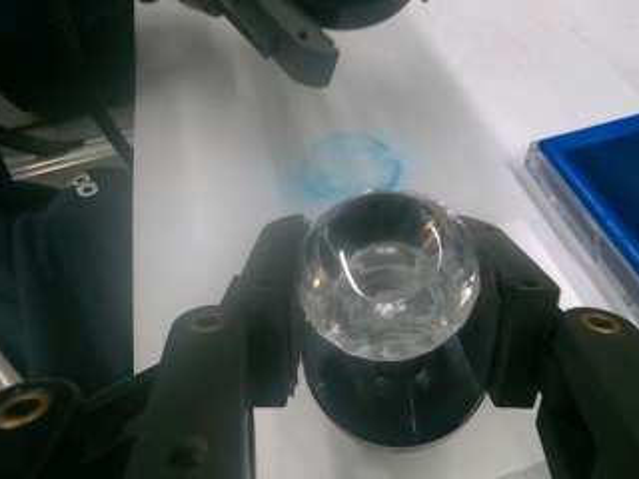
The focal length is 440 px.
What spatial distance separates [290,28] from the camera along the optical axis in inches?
5.15

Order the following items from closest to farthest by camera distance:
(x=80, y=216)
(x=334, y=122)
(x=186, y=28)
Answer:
(x=334, y=122) < (x=80, y=216) < (x=186, y=28)

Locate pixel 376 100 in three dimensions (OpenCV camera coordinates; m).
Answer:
(0.031, -0.076, 0.235)

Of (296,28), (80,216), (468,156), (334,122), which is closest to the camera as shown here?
(296,28)

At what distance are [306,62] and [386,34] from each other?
15.9cm

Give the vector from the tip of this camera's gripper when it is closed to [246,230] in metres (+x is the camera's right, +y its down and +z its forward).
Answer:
(-0.047, -0.010, 0.084)

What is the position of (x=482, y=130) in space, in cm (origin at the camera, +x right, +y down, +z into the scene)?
(8.1, -5.4, 21.2)

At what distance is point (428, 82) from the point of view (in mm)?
238

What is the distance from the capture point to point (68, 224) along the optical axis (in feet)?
0.818

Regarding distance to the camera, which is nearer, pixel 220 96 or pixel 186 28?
pixel 220 96

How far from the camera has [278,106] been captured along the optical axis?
0.792 feet

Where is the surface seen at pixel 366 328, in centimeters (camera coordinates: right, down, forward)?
(0.7, 1.3, 6.5)

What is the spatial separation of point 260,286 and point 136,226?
0.158m

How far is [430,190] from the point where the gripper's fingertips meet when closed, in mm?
95

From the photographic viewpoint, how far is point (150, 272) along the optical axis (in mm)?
190

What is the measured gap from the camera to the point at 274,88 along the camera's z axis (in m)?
0.251

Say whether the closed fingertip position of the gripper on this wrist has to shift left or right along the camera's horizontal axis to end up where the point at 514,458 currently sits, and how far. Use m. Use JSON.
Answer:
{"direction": "right", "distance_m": 0.046}

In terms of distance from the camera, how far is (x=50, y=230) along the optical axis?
0.814 ft

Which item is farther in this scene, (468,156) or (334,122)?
(334,122)

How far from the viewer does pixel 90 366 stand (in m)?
0.200

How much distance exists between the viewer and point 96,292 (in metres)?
0.224

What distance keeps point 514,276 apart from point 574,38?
24.7 centimetres

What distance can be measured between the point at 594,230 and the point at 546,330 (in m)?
0.118

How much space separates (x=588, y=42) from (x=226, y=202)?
0.223m

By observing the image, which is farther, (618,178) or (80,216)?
(80,216)

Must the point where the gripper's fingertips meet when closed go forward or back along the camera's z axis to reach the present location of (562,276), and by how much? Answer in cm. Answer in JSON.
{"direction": "forward", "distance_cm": 5.1}

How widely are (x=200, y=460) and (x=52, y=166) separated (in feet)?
4.478
